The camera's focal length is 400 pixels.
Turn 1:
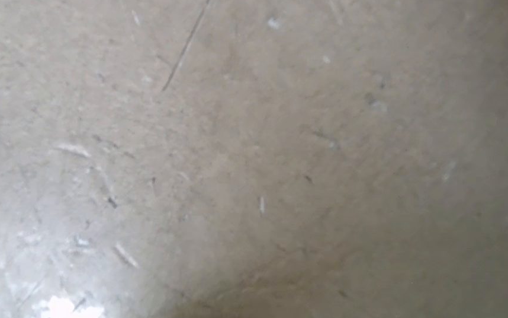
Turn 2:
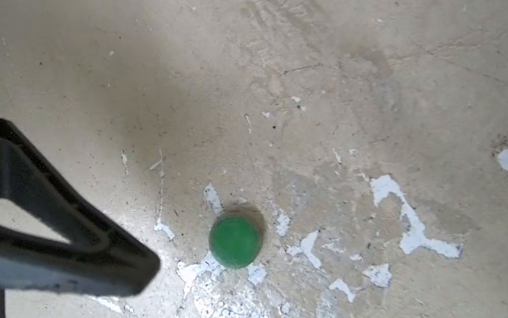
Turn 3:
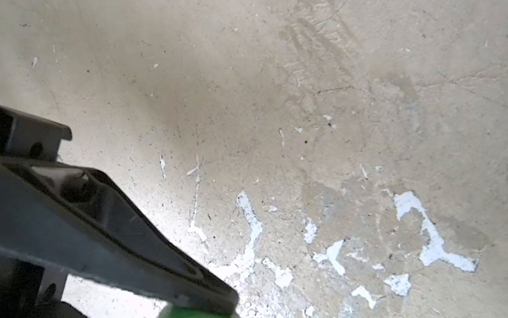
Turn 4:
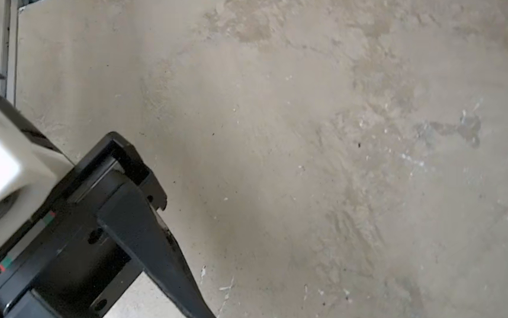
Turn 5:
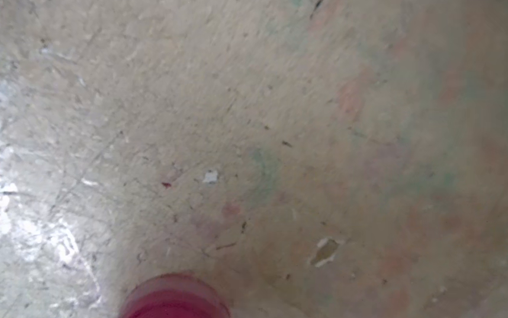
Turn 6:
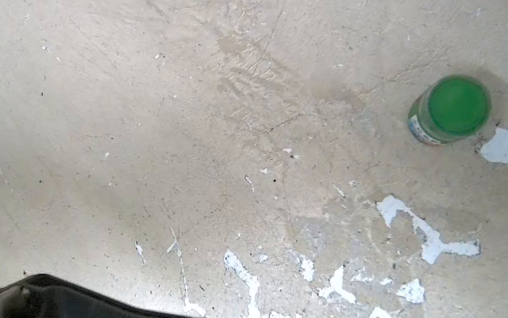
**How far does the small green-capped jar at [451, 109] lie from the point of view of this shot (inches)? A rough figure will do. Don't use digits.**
nine inches

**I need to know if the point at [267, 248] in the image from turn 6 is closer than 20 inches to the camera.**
yes

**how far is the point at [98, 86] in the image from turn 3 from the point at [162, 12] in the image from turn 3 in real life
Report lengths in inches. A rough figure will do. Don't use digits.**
three inches

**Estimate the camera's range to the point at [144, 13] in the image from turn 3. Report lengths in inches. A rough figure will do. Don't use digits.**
twelve inches

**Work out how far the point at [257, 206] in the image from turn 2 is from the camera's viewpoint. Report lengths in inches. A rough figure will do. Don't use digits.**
ten inches

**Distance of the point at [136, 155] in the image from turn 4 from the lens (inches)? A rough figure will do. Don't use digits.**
seven inches

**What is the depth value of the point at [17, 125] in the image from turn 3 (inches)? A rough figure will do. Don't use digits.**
five inches

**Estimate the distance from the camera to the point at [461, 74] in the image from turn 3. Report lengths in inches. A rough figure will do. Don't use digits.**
eleven inches

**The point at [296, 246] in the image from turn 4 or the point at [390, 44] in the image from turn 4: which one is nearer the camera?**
the point at [296, 246] in the image from turn 4

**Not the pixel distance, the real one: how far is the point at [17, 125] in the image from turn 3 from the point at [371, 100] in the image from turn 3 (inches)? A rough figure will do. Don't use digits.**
nine inches

